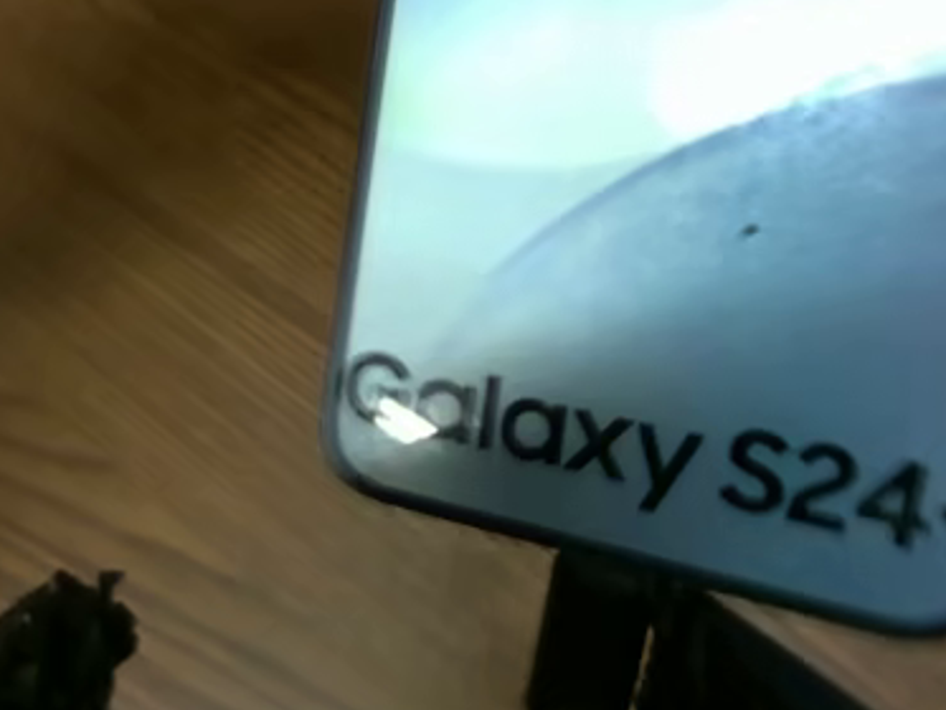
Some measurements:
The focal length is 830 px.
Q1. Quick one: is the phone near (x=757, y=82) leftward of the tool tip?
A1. No.

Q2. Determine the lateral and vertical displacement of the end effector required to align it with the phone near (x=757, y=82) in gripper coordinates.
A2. It's 0.036 meters right and 0.059 meters up in the gripper's frame.

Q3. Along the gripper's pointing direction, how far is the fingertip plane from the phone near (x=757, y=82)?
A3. 0.011 meters ahead.

